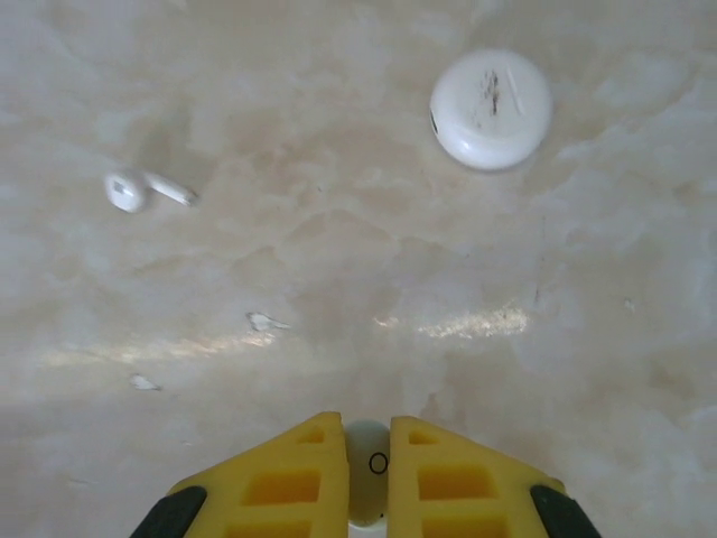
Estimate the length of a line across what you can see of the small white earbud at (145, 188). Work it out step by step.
Actual size ~ 2.6 cm
Edge pixels: (107, 193), (177, 184)
Size in pixels = sqrt((177 - 107)**2 + (193 - 184)**2) = 71 px
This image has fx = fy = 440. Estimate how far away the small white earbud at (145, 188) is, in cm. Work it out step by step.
Distance = focal length * actual size / size in pixels = 440 * 2.6 / 71 = 16.1 cm
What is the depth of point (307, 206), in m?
0.18
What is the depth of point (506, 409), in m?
0.18
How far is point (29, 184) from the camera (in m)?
0.18
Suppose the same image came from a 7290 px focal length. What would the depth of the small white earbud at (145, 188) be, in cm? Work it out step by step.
Distance = focal length * actual size / size in pixels = 7290 * 2.6 / 71 = 267.0 cm
